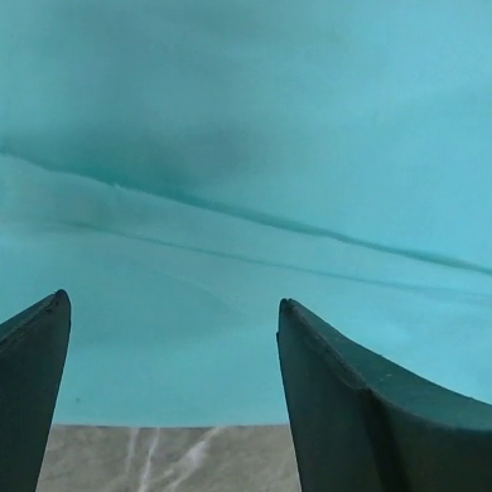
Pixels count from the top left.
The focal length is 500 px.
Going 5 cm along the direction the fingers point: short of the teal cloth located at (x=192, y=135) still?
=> yep
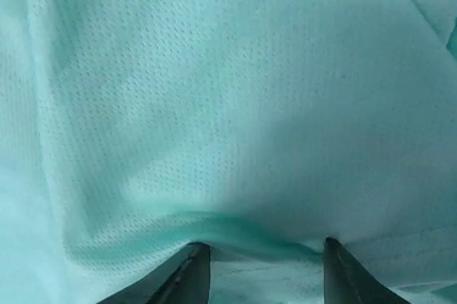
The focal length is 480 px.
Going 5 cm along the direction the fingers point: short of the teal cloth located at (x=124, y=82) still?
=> nope
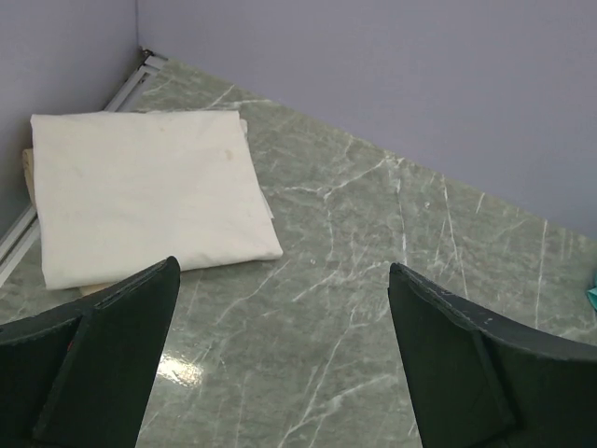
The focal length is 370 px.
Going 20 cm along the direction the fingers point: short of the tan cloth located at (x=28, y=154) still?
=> yep
